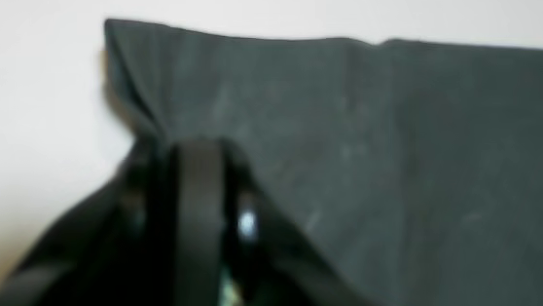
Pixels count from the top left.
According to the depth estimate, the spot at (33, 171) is 156 millimetres from the camera.
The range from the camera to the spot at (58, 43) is 166 millimetres.
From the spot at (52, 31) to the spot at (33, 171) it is 46 millimetres.
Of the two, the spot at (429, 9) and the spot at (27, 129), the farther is the spot at (429, 9).
